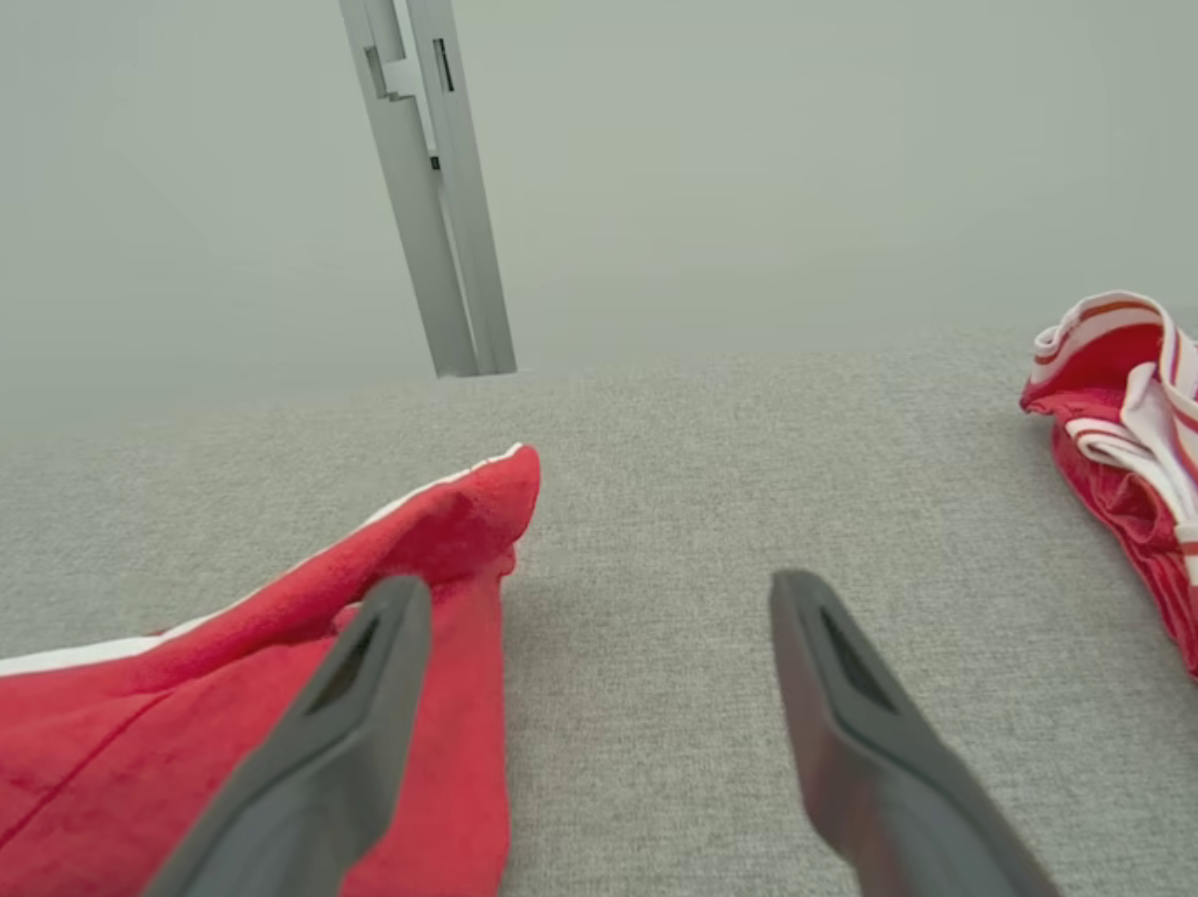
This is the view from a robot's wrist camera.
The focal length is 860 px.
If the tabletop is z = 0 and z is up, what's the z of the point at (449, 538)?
1.8 in

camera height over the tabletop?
7.1 in

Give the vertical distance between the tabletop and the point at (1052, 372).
0.8 in

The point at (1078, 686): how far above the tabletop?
0.0 in

